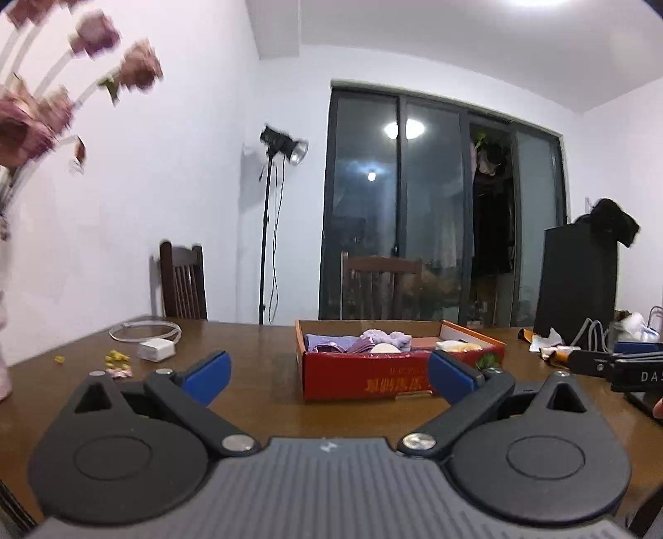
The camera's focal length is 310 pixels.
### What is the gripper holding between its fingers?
Nothing; its fingers are open.

### How far does the camera sit from point (136, 375) (centimeters)? A rough figure will do. Just the number.
41

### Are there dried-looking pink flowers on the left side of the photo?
Yes, dried-looking pink flowers are at the upper left.

### I need to know: is the black upright case at pixel (577, 282) over 30cm from the camera?
yes

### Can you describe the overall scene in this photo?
A dark gripper with blue pads reaches over a brown wooden table in a white-walled room. An open box with soft-looking items sits on the table, along with a white cable and other small things. Behind it are wooden chairs, a lamp on a stand and dark-framed glass sliding doors.

### Give the depth of the red cardboard box at pixel (364, 379) relative to the camera. (Unit: centimeters) A rough figure will do. Just the number.
41

